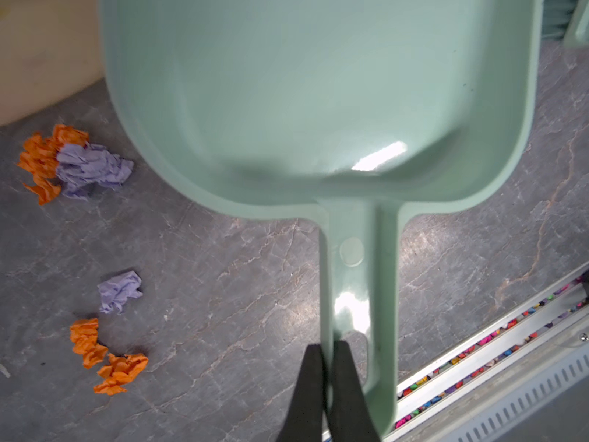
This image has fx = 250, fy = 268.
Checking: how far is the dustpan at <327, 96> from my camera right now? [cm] Depth: 10 cm.
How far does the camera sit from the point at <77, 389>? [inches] It's 11 in away.
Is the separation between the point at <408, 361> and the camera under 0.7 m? Yes
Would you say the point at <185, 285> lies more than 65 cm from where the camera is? No
